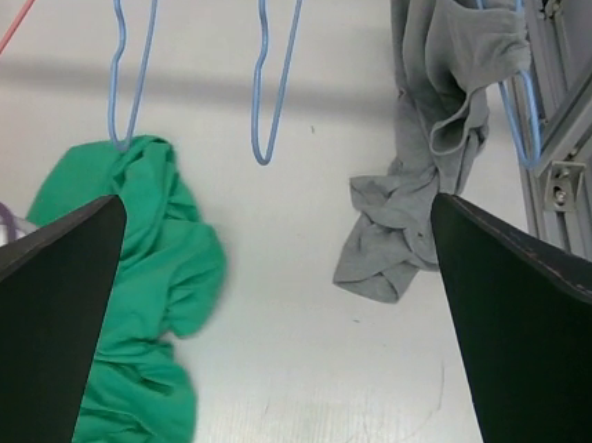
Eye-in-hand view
Q: What is the lateral distance, with direction, from the gripper tips to the green cloth @ 135,422? Report lengths in millimetres. No need to be exact.
A: 125 left
Q: How far does the TCP still need to travel forward to reach the level of the green cloth @ 135,422? Report lengths in millimetres. No need to be exact.
A: 28
